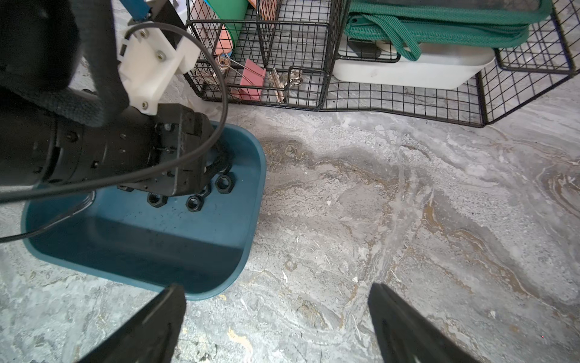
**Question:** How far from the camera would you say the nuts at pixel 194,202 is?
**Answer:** Around 0.268 m.

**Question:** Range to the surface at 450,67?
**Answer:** Around 0.240 m.

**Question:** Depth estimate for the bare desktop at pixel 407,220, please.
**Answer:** Around 0.251 m.

